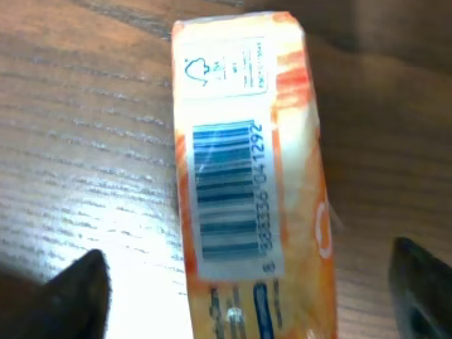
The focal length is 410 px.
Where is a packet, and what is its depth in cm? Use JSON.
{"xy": [251, 182], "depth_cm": 7.5}
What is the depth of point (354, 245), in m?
0.126
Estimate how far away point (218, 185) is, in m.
0.075
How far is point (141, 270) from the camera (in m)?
0.129
